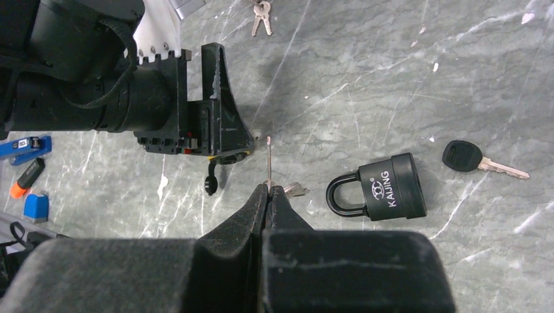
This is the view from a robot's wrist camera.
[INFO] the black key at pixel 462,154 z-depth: 244 millimetres
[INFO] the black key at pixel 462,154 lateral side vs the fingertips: right
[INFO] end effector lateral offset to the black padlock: 99 millimetres to the right
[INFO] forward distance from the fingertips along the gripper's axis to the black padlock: 65 millimetres
